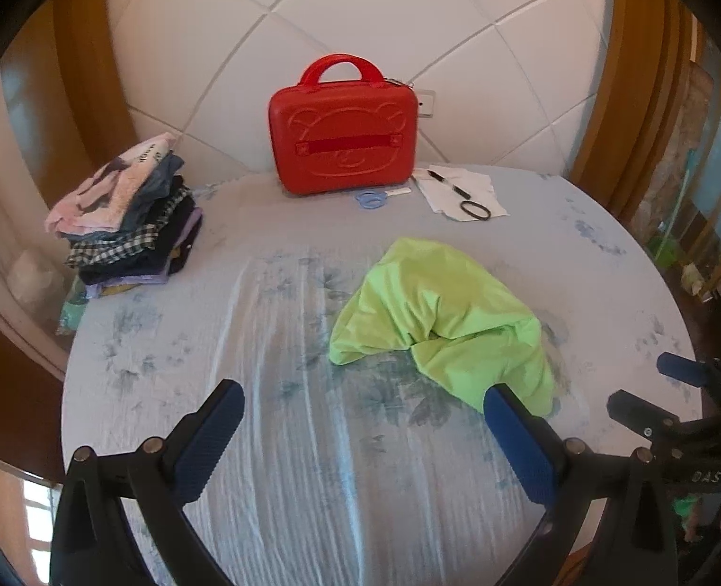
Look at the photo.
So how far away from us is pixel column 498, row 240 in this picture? about 56.1 centimetres
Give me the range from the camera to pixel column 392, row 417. about 35.3 centimetres
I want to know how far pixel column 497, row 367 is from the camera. about 31.6 centimetres
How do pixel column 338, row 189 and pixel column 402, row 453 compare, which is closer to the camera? pixel column 402, row 453
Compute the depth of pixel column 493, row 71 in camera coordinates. about 61.0 centimetres
